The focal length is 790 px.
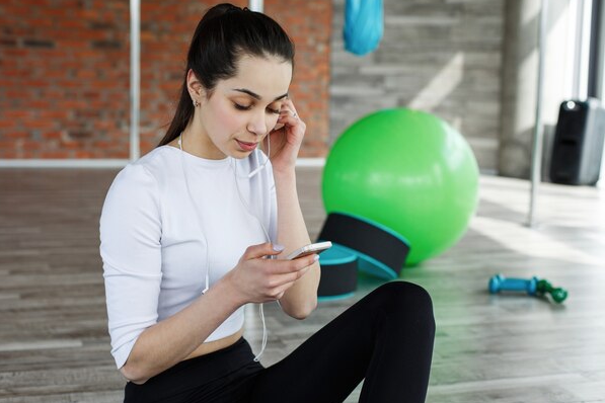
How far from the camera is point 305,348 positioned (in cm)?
144

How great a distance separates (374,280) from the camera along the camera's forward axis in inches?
138

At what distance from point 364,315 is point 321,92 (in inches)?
275

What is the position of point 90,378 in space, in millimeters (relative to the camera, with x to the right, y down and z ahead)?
(-600, 501, 2223)

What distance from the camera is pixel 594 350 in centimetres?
257

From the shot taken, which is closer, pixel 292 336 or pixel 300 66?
pixel 292 336

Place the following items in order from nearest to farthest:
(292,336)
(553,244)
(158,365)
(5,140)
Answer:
(158,365) < (292,336) < (553,244) < (5,140)

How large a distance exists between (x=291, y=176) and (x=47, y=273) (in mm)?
2222

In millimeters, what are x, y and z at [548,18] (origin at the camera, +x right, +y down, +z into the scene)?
(2254, -1675, 7203)

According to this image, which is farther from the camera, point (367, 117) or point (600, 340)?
point (367, 117)

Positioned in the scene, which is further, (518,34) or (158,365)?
(518,34)

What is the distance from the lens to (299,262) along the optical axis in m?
1.18

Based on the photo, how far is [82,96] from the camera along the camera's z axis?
7687 mm

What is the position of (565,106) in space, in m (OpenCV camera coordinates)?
(2.28, -0.82, 6.81)

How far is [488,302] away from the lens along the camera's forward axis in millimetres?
3156

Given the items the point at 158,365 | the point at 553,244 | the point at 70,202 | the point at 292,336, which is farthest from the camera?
the point at 70,202

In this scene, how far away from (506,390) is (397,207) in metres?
1.30

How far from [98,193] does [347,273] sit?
330 cm

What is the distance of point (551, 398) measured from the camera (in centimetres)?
215

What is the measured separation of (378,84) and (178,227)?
7042 millimetres

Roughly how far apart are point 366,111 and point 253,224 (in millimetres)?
6859

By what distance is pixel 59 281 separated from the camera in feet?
10.9

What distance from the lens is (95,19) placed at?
7.62m
